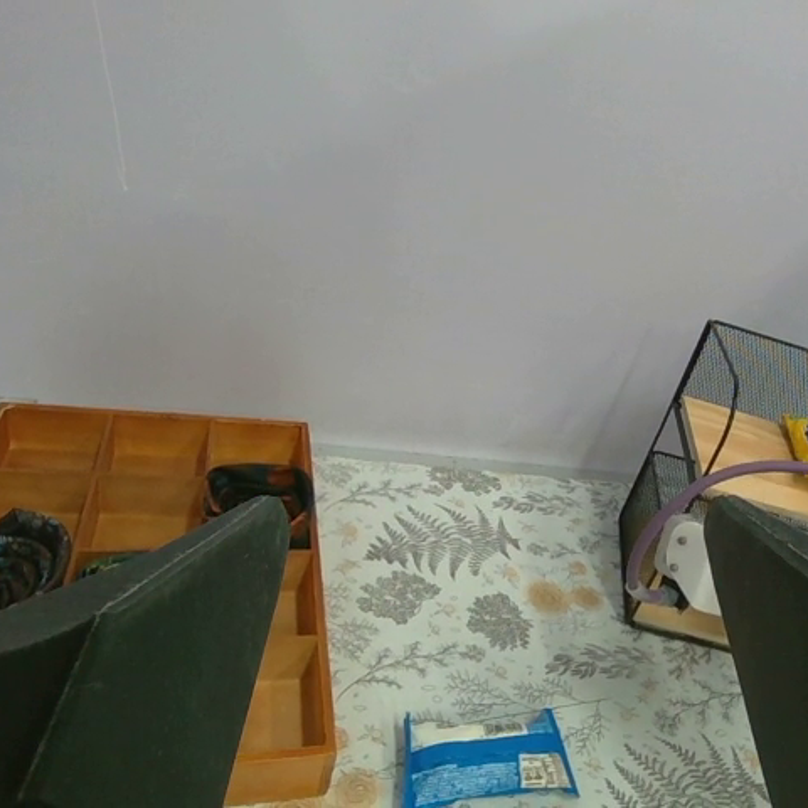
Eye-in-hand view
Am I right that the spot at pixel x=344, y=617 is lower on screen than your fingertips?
Yes.
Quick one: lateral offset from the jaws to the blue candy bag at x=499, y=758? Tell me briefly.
Estimate: 6 millimeters to the left.
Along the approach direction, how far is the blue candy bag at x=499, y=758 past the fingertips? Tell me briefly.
Roughly 55 millimeters ahead of the tips.
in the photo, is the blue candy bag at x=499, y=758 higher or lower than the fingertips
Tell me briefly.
The blue candy bag at x=499, y=758 is lower in the photo.
